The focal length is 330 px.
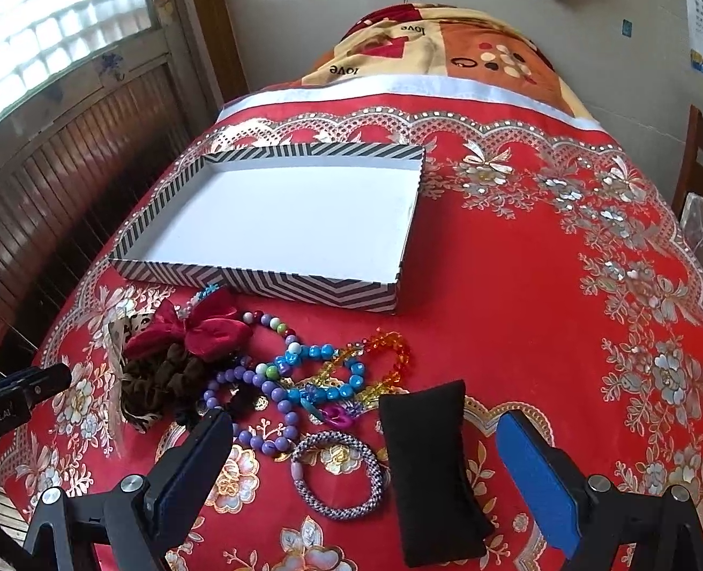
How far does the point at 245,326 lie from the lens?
0.234 metres

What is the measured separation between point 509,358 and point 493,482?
0.092 m

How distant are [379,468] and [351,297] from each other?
0.407ft

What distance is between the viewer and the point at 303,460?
18.8 centimetres

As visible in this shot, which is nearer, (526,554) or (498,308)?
(526,554)

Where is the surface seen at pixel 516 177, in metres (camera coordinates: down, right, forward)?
(-0.146, 0.211, 0.374)

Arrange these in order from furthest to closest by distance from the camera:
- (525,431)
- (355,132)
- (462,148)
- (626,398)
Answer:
(355,132), (462,148), (626,398), (525,431)

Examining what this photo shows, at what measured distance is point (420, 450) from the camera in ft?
0.528

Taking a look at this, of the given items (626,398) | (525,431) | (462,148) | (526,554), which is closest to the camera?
(525,431)

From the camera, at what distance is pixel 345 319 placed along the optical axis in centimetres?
25.8

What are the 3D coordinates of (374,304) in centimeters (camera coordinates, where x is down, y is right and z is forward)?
(1.4, 1.7, 24.8)

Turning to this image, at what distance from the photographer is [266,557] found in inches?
5.81

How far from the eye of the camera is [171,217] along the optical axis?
0.399m

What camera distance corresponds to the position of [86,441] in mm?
206

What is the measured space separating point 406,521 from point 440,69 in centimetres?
61.8

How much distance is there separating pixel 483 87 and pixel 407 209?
0.305 m

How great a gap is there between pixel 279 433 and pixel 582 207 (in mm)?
407

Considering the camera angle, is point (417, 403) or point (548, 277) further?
point (548, 277)

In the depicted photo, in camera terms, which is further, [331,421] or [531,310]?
[531,310]

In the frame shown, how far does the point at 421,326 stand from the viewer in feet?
0.809

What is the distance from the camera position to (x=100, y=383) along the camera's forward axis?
24.6 cm

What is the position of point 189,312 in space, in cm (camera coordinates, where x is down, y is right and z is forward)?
(1.9, -13.3, 24.9)

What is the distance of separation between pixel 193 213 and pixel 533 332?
412 mm
